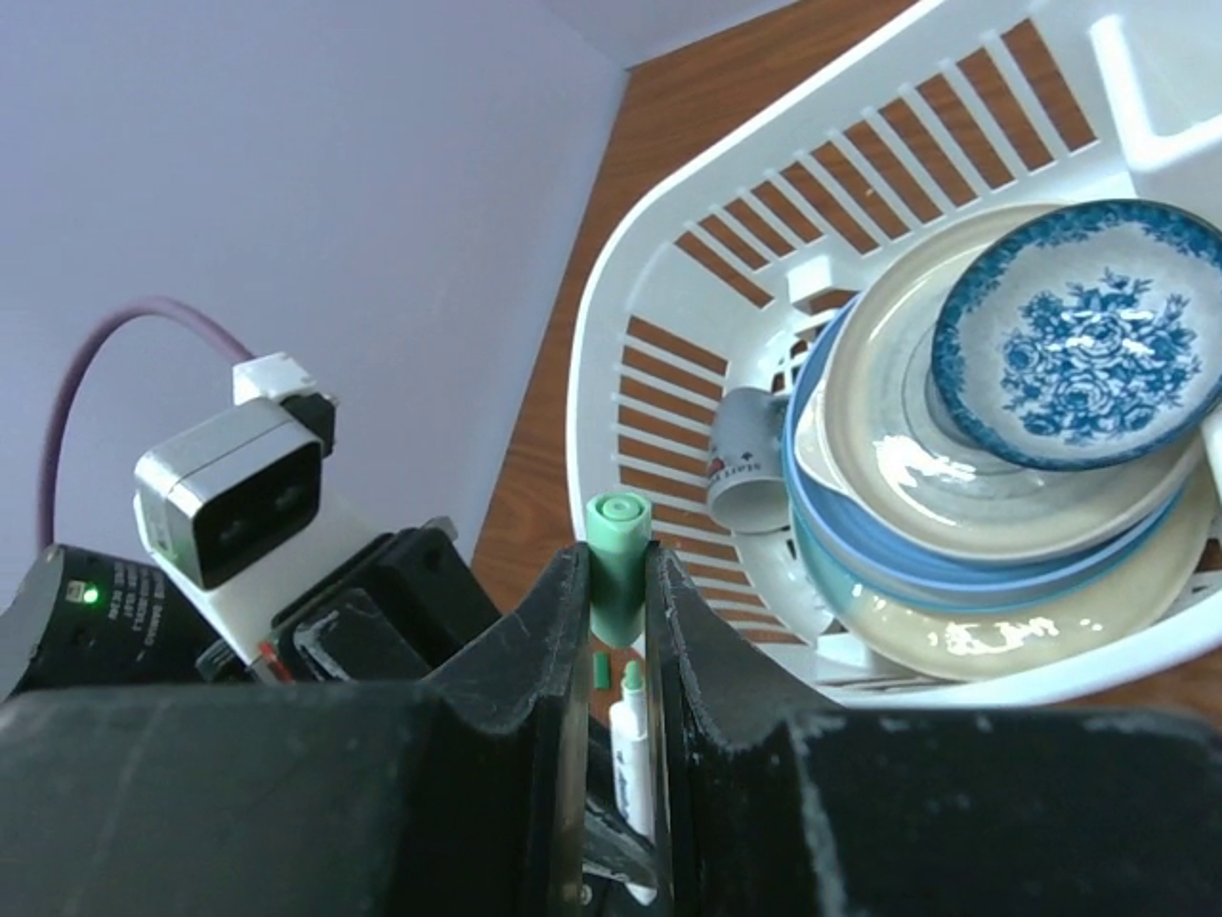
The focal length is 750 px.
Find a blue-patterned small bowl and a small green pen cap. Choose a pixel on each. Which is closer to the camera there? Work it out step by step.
Blue-patterned small bowl: at (1079, 333), depth ≈ 35.0 cm
Small green pen cap: at (617, 520), depth ≈ 13.8 cm
Compare the depths: 13.8 < 35.0
Closer: small green pen cap
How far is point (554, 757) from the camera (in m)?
0.073
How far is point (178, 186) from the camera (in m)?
0.649
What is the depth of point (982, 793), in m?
0.031
